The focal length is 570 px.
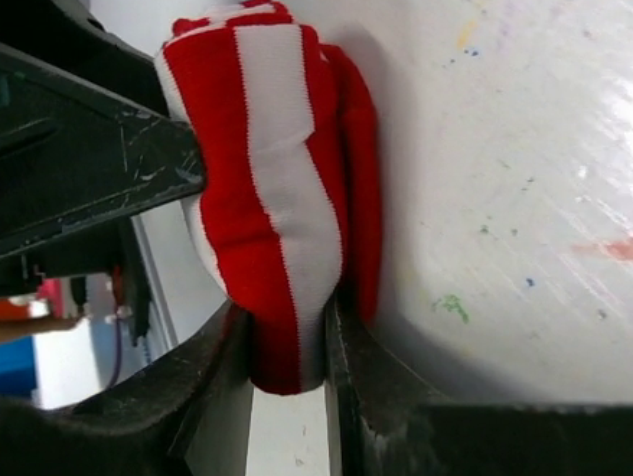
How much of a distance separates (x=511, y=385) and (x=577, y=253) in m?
0.029

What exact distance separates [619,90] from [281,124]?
6.3cm

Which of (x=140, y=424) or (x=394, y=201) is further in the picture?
(x=394, y=201)

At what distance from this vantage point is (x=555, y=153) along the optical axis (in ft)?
0.282

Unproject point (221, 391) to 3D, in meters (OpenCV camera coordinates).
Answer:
(-0.014, 0.022, 0.081)

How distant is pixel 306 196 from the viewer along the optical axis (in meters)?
0.121

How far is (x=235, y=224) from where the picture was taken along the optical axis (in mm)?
120

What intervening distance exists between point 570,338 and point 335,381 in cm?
3.7

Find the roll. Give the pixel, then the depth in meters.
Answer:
(273, 175), 0.118 meters

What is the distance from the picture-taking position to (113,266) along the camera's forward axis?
0.470 m

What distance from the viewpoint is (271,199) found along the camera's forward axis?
11.9cm

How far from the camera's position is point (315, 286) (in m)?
0.124

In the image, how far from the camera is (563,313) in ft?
0.290

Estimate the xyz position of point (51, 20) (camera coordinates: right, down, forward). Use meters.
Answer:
(-0.086, -0.070, 0.181)

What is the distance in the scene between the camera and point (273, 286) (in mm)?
122

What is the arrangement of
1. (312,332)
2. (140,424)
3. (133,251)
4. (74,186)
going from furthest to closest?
1. (133,251)
2. (74,186)
3. (312,332)
4. (140,424)

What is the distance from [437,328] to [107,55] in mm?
134

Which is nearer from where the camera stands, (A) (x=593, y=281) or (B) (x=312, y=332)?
(A) (x=593, y=281)
